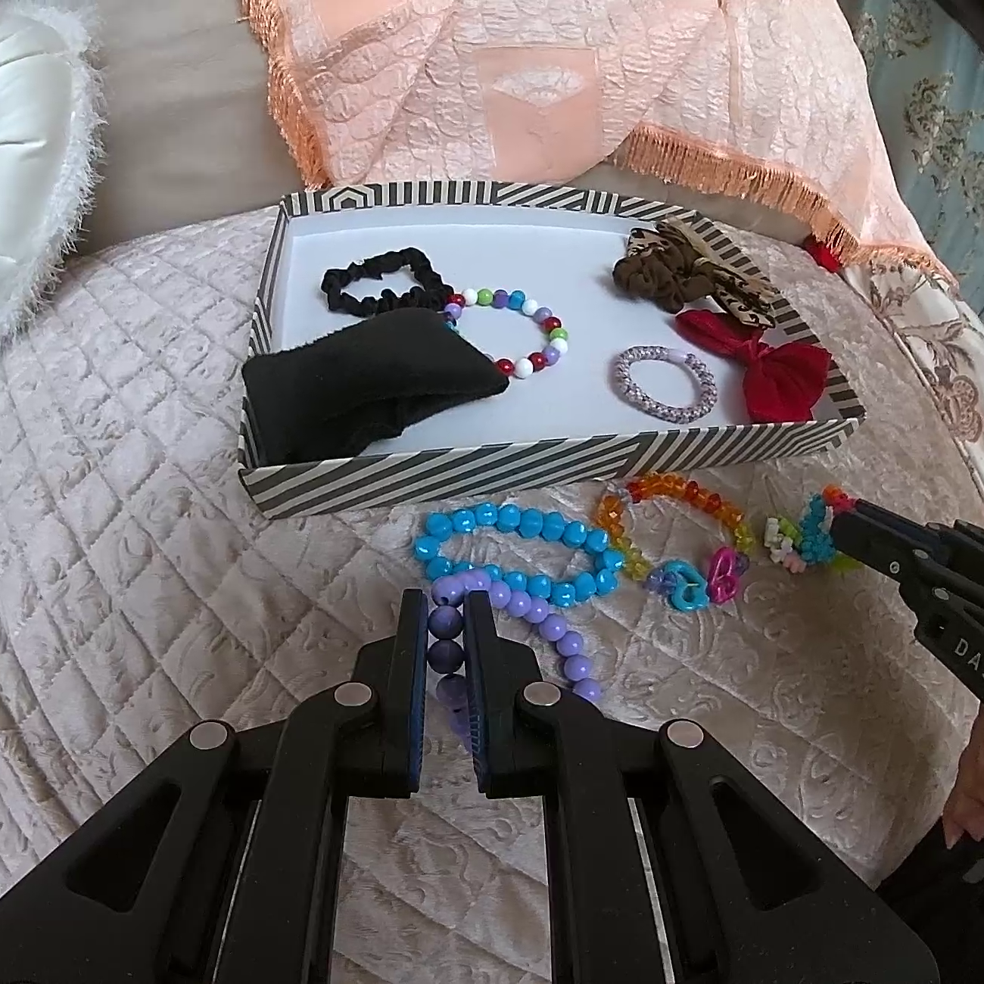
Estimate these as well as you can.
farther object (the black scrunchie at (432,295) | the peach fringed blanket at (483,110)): peach fringed blanket
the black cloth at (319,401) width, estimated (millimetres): 47
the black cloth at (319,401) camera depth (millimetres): 155
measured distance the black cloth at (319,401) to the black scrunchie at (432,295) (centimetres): 11.6
